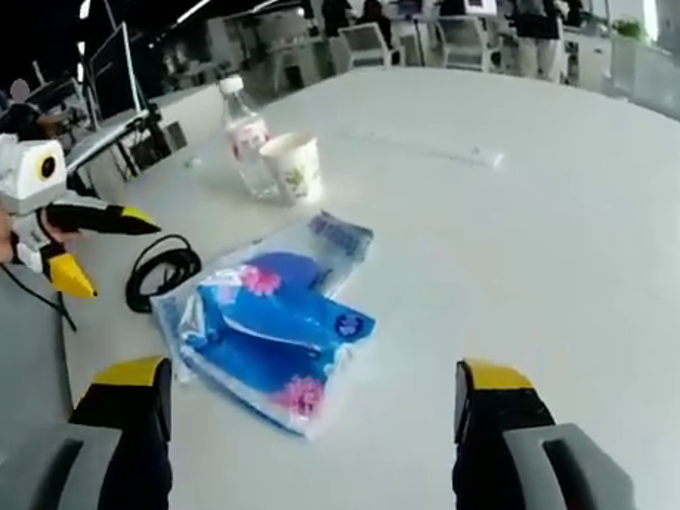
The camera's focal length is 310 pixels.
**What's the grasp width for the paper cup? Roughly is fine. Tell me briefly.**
Around 6 cm across.

